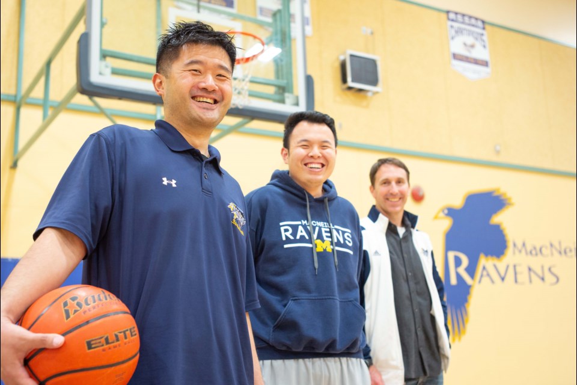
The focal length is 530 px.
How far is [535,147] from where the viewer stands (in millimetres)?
6773

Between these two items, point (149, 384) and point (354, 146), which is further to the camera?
point (354, 146)

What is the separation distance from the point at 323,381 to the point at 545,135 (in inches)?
236

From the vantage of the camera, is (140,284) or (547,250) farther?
(547,250)

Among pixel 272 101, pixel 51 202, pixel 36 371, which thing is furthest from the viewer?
pixel 272 101

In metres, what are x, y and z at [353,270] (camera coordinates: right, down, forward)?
(0.27, 0.33, 2.26)

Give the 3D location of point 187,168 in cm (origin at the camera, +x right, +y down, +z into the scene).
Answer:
(-28, -7, 147)

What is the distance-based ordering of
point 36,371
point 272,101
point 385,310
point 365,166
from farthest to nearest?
point 365,166 → point 272,101 → point 385,310 → point 36,371

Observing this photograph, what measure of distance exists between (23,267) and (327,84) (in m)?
4.75

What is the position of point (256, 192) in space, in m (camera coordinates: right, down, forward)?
(-0.14, 0.00, 2.26)

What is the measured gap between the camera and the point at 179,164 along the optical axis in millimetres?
1459

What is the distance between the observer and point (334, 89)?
5613 mm

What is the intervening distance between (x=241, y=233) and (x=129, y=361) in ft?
1.72

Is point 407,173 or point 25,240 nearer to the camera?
point 407,173

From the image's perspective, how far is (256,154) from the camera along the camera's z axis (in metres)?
4.96

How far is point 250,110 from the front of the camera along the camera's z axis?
3.65 metres

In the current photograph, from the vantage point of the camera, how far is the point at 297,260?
2098 millimetres

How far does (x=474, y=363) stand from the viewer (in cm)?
556

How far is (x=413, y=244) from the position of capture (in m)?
2.90

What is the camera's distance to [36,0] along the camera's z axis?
171 inches

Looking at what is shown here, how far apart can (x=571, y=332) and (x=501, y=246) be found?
54.9 inches

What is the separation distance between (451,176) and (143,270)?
17.3 feet

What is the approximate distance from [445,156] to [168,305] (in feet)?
17.2
